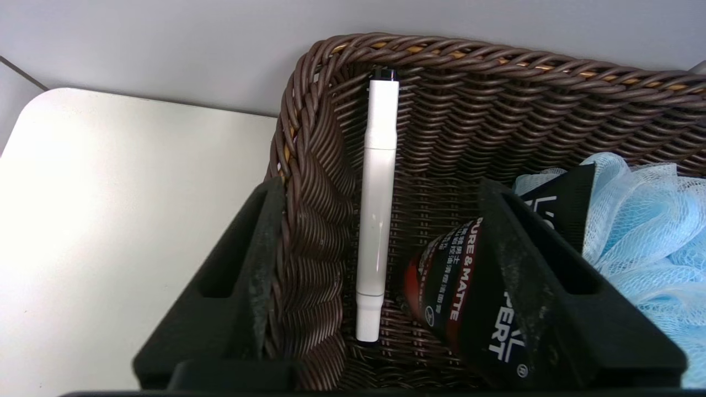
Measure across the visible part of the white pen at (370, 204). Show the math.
Physical size ≈ 1.5 cm
Edge pixels: (360, 204), (391, 206)
Size in pixels = √((391 − 360)² + (206 − 204)²) = 31 px
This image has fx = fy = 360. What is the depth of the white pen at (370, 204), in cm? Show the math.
Distance from the camera = focal length × physical size / size in pixels = 360 × 1.5 / 31 = 17.4 cm
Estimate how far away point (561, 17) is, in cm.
15.0
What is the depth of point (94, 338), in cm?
22.7
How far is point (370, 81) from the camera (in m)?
0.17
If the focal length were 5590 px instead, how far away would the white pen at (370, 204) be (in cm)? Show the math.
Distance from the camera = focal length × physical size / size in pixels = 5590 × 1.5 / 31 = 270.5 cm
